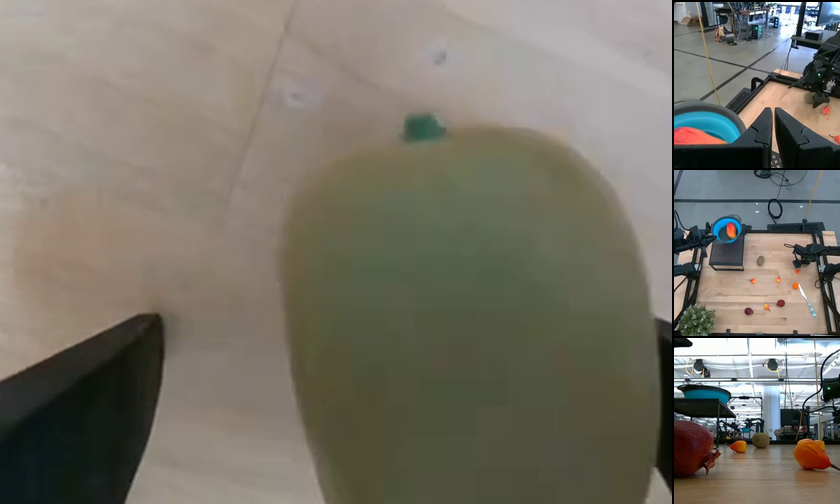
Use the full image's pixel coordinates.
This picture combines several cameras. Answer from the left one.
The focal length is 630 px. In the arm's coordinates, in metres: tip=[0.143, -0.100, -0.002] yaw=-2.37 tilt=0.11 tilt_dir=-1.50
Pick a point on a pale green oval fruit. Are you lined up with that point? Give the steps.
Pale green oval fruit: at (466, 324)
Going straight down, the gripper lands at: (385, 336)
Error right in the picture ≈ 0.005 m
Error up in the picture ≈ 0.014 m
Picture right, in the arm's axes = (cos(yaw), sin(yaw)) = (cos(-2.37), sin(-2.37)) = (-0.717, -0.697)
Picture up, in the arm's axes = (-sin(yaw), cos(yaw)) = (0.697, -0.717)
Move = error right × picture right + error up × picture up = 0.005 × (-0.717, -0.697) + 0.014 × (0.697, -0.717) = (0.006, -0.014) m
Target = tip + move = (0.143, -0.100) + (0.006, -0.014) = (0.149, -0.114) m
Distance to move = √(0.006² + (-0.014)²) = 0.015 m
Lined up (within 0.02 m)? 0.015 < 0.02, so yes
